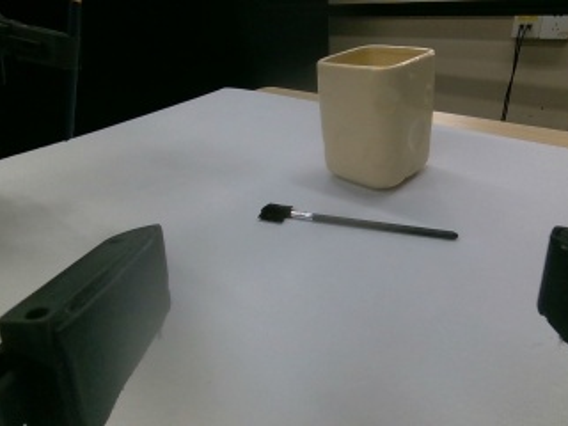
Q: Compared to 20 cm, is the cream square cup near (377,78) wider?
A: no
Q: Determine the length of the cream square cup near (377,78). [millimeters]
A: 138 mm
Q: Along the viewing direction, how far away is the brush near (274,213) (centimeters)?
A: 33.3 cm
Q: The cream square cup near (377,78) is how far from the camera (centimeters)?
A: 29.2 cm
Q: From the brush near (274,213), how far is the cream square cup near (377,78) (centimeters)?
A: 13.8 cm
